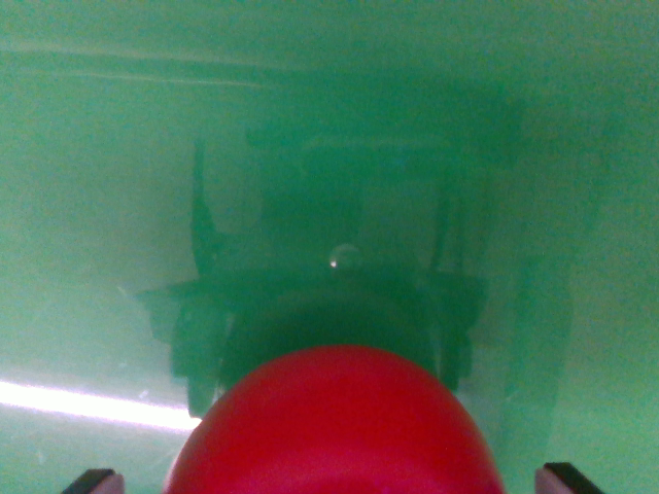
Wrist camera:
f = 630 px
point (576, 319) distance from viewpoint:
7in.
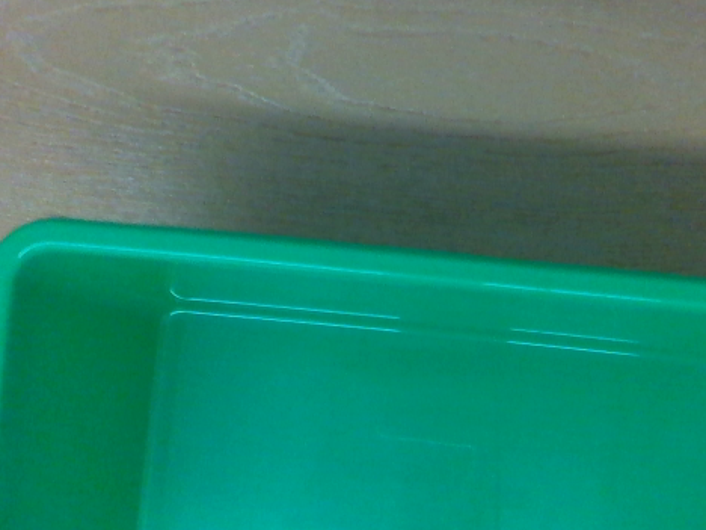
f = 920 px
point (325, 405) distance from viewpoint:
18in.
